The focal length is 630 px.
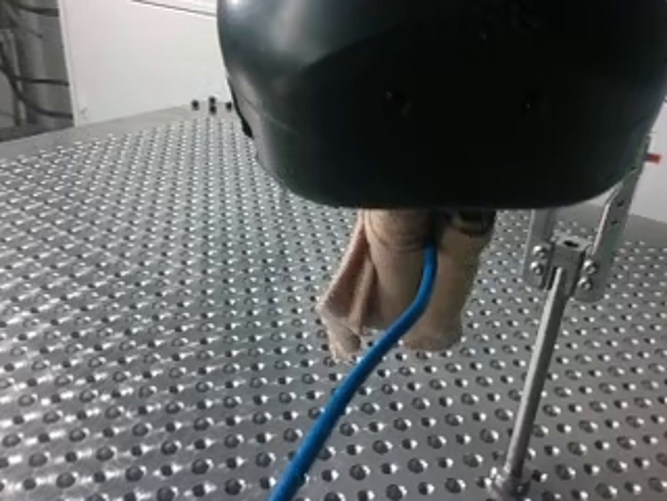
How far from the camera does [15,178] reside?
1.919 feet

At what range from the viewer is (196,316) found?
40.4cm

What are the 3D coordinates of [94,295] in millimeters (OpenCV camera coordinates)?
(-153, 29, 421)

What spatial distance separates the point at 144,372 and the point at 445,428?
0.542 ft

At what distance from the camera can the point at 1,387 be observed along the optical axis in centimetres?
34.1

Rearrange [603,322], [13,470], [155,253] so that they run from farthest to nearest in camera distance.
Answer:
[155,253], [603,322], [13,470]

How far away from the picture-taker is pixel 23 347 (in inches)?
14.47

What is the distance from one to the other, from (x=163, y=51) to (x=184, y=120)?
837 mm

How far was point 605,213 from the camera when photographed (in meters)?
0.223

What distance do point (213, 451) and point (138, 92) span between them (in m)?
1.474

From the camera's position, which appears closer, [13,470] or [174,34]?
[13,470]

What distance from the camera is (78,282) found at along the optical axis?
1.419 ft

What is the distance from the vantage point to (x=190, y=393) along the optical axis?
339 mm

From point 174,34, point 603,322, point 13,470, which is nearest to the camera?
point 13,470

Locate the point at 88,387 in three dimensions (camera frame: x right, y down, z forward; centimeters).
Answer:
(-12.7, 7.1, 34.0)

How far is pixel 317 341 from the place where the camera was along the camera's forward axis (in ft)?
1.262

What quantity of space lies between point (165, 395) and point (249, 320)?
81 mm

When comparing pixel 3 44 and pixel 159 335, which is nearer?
pixel 159 335

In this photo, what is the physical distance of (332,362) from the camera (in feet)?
1.205

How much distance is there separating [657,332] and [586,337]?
0.052 metres

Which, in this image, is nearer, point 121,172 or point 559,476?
point 559,476

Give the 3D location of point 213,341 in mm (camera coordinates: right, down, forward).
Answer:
(-71, 54, 380)

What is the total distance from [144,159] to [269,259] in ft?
0.791
